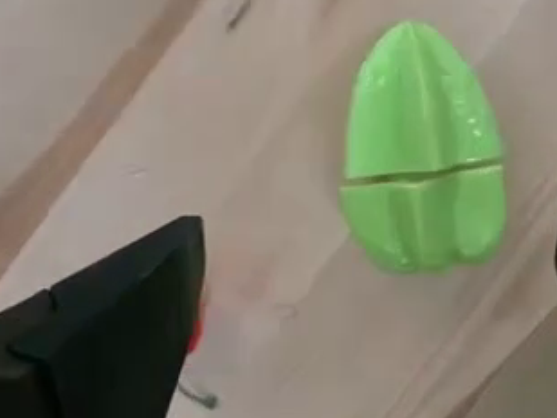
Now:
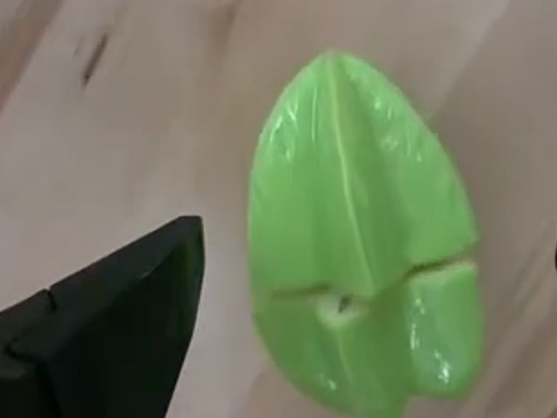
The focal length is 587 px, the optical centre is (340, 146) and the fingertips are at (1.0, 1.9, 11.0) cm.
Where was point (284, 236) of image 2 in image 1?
[375, 137]
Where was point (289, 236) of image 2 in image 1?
[378, 137]
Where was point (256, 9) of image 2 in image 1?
out of view
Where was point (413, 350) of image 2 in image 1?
[459, 221]
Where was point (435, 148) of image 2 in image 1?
[478, 89]
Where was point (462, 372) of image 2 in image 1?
[490, 240]
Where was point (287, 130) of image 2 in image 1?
[378, 67]
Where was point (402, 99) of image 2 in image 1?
[457, 55]
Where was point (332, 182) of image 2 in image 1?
[412, 100]
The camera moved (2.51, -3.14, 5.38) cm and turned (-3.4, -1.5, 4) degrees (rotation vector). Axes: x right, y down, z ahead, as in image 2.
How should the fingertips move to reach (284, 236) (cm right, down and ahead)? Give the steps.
Same point in image 1: (375, 137)
Lens distortion: small
With the camera's turn undone = (375, 137) rotated by (3.4, 1.5, -4) degrees = (389, 99)
Parallax in y = 99 - 236 = -137 px
Pixels from centre = 99 - 146 = -47 px
Depth = (focal length * move down - pixels from centre * move ahead) / parallax = (587 * (-3.14) - (-47) * 5.38) / (-137) = (-1843.18 - (-252.86)) / (-137) = -1590.32 / (-137) = 11.6 cm
Right of the camera = (x - centre x) * depth / focal length = (284 - 340) * 11.6 / 587 = -1.1 cm
Down from the camera = (y - centre y) * depth / focal length = (236 - 146) * 11.6 / 587 = 1.8 cm
Offset = (right, down, depth) - fingertips = (-1.1, 1.8, 11.6) - (1.0, 1.9, 11.0) = (-2.1, -0.1, 0.6) cm
Between the fingers? maybe
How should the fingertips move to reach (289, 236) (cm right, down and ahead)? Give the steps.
Same point in image 1: (378, 137)
Lens distortion: small
With the camera's turn undone = (378, 137) rotated by (3.4, 1.5, -4) degrees = (392, 99)
Parallax in y = 99 - 236 = -137 px
Pixels from centre = 99 - 146 = -47 px
Depth = (focal length * move down - pixels from centre * move ahead) / parallax = (587 * (-3.14) - (-47) * 5.38) / (-137) = (-1843.18 - (-252.86)) / (-137) = -1590.32 / (-137) = 11.6 cm
Right of the camera = (x - centre x) * depth / focal length = (289 - 340) * 11.6 / 587 = -1.0 cm
Down from the camera = (y - centre y) * depth / focal length = (236 - 146) * 11.6 / 587 = 1.8 cm
Offset = (right, down, depth) - fingertips = (-1.0, 1.8, 11.6) - (1.0, 1.9, 11.0) = (-2.0, -0.1, 0.6) cm
Between the fingers? maybe
